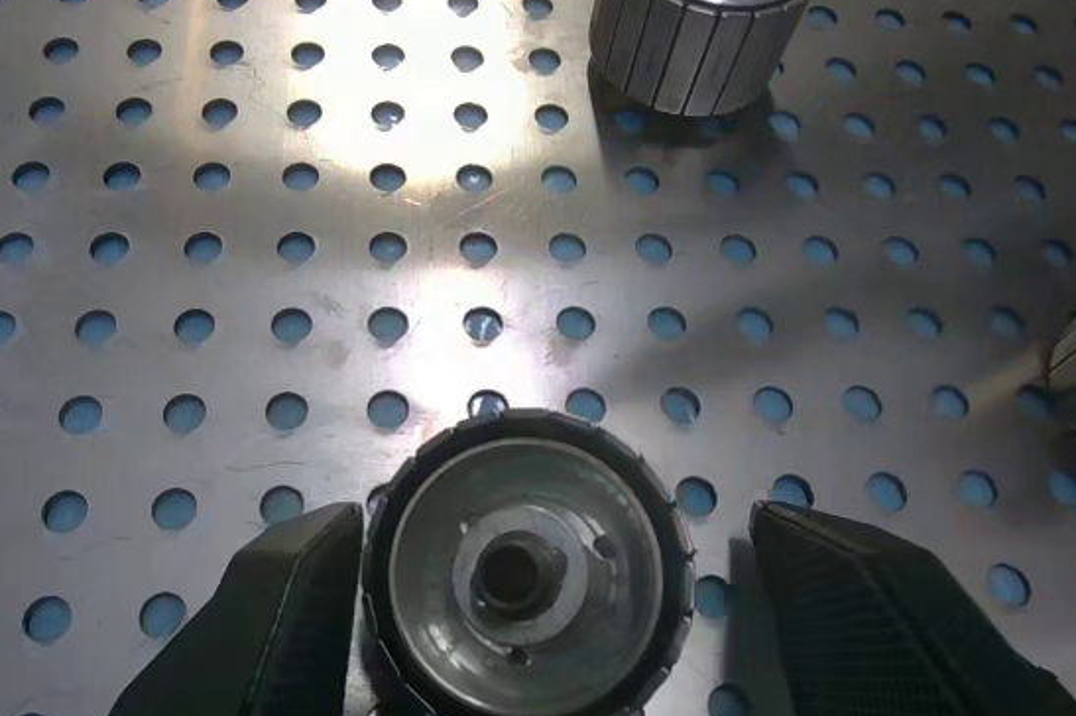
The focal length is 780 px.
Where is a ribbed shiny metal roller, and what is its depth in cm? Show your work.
Position in the image: (689, 50)
Edge pixels: (593, 51), (783, 51)
Size in pixels = 783 - 593 = 190 px
Physical size ≈ 3.4 cm
Distance = focal length * physical size / size in pixels = 780 * 3.4 / 190 = 14.0 cm
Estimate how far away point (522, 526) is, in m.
0.091
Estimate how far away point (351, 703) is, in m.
0.100
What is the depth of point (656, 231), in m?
0.132
